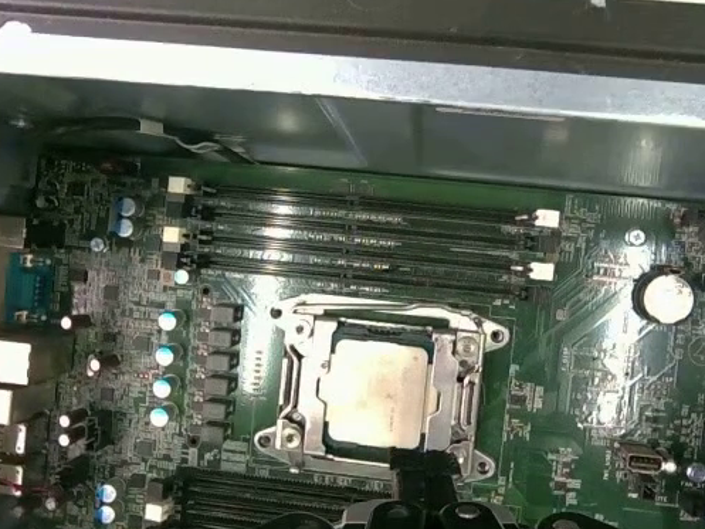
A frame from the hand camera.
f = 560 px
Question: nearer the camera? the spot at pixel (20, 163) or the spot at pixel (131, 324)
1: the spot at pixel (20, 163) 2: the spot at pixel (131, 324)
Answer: 1

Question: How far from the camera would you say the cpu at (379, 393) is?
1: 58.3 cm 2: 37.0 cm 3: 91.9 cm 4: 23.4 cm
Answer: 4

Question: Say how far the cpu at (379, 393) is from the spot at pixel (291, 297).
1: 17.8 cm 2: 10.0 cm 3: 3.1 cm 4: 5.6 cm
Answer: 4

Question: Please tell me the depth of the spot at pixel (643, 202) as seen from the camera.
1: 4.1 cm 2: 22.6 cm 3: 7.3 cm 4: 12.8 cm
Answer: 2

